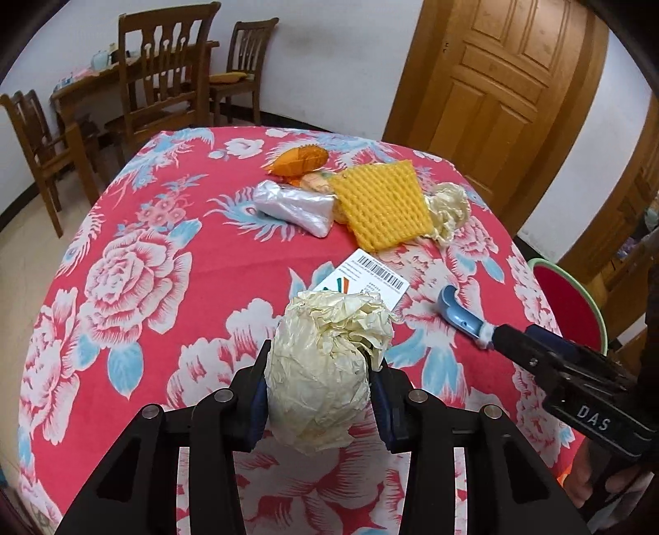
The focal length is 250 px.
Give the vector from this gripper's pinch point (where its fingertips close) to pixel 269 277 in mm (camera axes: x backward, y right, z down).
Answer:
(-59, -41, -38)

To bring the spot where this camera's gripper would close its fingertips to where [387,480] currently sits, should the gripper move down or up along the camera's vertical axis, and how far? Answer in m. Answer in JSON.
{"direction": "down", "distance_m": 0.085}

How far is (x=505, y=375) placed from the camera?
169mm

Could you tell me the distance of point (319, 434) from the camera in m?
0.090

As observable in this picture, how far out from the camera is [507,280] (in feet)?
0.799

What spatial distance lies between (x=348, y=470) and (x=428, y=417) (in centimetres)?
8.9

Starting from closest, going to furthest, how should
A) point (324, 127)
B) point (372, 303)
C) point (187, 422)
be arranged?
1. point (187, 422)
2. point (372, 303)
3. point (324, 127)

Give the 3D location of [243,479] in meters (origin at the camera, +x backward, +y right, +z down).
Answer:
(-0.105, -0.045, 0.111)

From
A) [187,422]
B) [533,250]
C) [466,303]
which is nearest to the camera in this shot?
[187,422]

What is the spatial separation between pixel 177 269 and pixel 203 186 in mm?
119

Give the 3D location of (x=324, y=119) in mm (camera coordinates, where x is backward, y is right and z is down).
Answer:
(-1460, 3, -1084)

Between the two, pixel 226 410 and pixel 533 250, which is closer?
pixel 226 410

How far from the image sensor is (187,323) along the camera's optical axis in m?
0.155

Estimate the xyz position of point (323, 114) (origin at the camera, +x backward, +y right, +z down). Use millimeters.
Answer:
(-1434, -2, -1113)

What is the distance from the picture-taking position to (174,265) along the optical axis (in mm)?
180

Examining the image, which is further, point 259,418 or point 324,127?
point 324,127

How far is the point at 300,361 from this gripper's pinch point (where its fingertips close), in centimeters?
4.6

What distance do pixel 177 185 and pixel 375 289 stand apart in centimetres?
24.4

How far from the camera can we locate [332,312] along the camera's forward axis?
0.099 metres

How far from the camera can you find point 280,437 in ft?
0.315

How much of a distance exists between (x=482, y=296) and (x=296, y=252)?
0.611 feet

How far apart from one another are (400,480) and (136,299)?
223 millimetres

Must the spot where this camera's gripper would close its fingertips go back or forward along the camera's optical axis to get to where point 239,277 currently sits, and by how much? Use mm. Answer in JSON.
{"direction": "forward", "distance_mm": 54}

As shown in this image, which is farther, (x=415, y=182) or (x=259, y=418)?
(x=415, y=182)

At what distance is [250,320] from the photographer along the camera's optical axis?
16.6 cm

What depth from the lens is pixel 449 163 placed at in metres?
0.431

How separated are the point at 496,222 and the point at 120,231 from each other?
1.618 feet
